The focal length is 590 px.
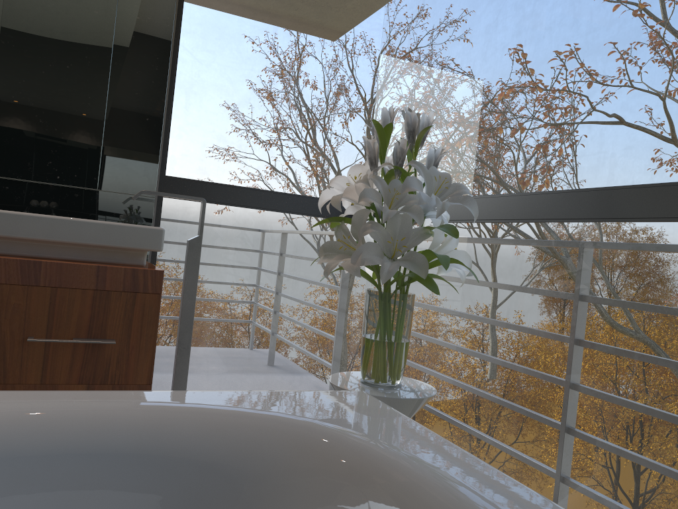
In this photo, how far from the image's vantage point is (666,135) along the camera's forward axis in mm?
3107

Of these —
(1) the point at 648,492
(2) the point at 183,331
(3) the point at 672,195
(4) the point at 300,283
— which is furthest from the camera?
(1) the point at 648,492

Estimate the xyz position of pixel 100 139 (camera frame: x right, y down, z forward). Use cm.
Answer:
(-96, -44, 236)

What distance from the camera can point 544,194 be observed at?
69.6 inches

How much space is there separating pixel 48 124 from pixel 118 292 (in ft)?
2.61

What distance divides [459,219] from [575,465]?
37190 millimetres

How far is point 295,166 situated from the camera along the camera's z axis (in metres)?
5.34

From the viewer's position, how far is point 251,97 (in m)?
5.21

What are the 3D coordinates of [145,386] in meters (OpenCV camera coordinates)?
(-0.67, 0.48, 2.04)

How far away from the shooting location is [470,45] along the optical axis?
442 cm

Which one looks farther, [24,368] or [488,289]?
[488,289]

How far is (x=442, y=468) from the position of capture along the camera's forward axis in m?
0.95

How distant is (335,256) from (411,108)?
21.1 m

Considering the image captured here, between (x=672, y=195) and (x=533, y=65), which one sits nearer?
(x=672, y=195)

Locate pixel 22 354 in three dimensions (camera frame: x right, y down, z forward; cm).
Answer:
(-101, 34, 188)

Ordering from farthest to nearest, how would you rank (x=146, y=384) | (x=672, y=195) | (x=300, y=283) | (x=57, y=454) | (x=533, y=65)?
(x=300, y=283)
(x=533, y=65)
(x=146, y=384)
(x=672, y=195)
(x=57, y=454)

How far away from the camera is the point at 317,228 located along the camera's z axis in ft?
17.6

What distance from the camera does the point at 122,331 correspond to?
6.56 ft

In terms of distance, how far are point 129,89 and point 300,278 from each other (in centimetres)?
598

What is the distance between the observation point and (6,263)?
185cm

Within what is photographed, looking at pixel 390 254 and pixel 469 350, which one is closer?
pixel 390 254

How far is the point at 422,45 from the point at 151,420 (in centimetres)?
443

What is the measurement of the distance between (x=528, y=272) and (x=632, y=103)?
1144 mm
